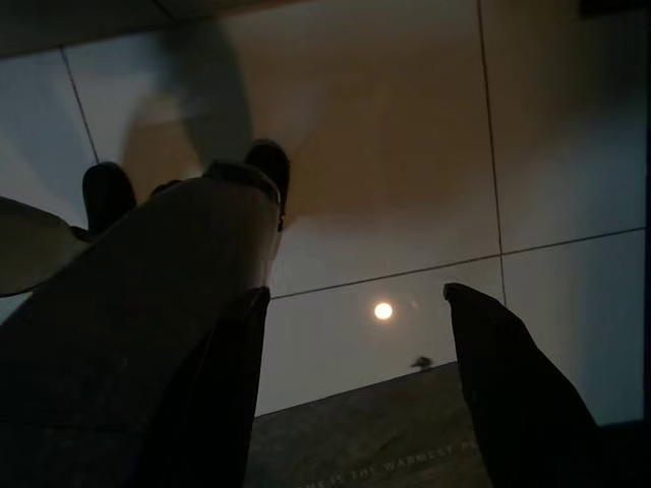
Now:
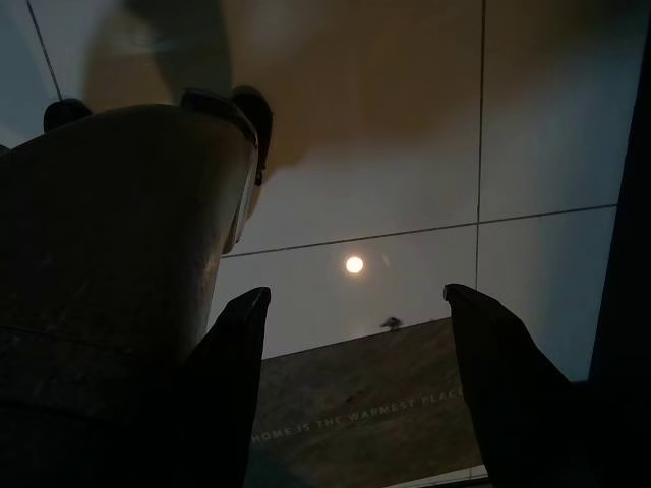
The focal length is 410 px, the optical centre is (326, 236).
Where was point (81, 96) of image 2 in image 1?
[118, 160]
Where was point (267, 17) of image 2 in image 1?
[280, 76]
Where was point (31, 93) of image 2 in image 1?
[72, 159]
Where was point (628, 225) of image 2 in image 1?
out of view
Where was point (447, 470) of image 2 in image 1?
out of view
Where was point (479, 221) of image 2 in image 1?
[502, 252]
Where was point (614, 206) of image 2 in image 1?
[642, 229]
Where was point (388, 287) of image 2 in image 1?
[414, 325]
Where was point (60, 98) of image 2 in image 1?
[97, 162]
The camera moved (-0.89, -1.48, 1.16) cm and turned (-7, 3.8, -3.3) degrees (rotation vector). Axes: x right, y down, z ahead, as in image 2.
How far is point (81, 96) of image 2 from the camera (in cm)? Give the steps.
Match in image 1: (118, 160)
Lens distortion: small
With the camera's turn undone = (118, 160) rotated by (7, -3.8, 3.3) degrees = (81, 89)
Parallax in y = 89 - 96 = -7 px, too small to triangulate
Depth by eye ≈ 52.7 cm
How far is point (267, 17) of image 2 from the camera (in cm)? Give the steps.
Match in image 1: (280, 76)
Lens distortion: small
With the camera's turn undone = (280, 76) rotated by (7, -3.8, 3.3) degrees = (260, 10)
Parallax in x = 260 - 267 = -7 px, too small to triangulate
Depth by eye ≈ 51.4 cm
